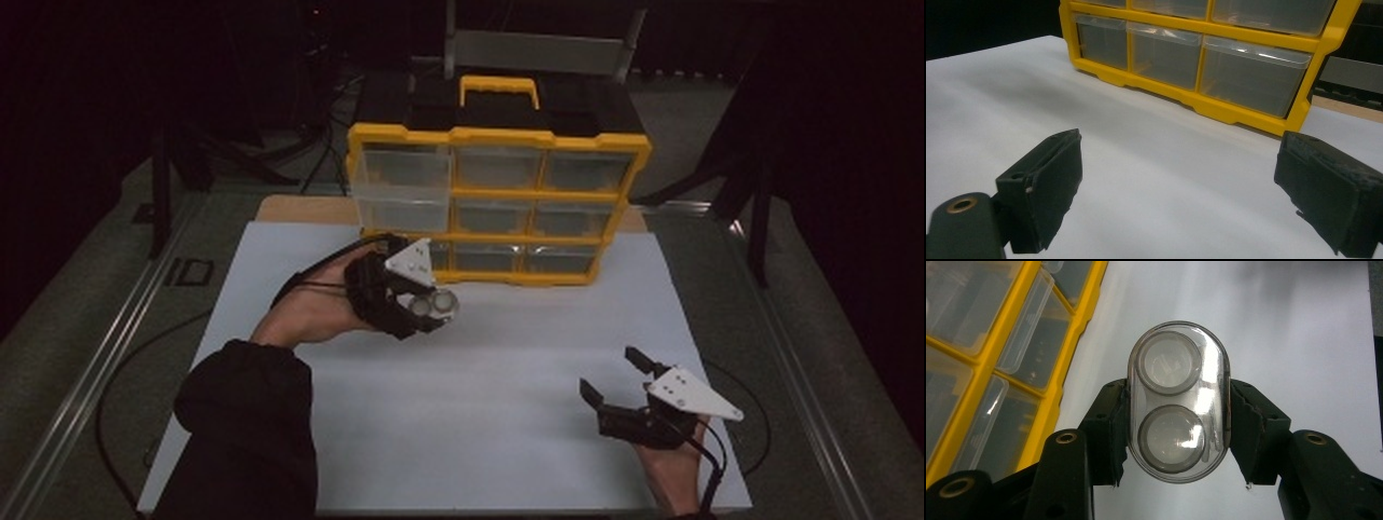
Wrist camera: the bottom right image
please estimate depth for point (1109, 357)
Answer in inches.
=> 12.6 inches
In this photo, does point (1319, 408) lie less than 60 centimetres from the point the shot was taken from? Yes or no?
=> Yes
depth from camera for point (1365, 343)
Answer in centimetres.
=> 27.7 centimetres
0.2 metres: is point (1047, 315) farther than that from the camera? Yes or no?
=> Yes
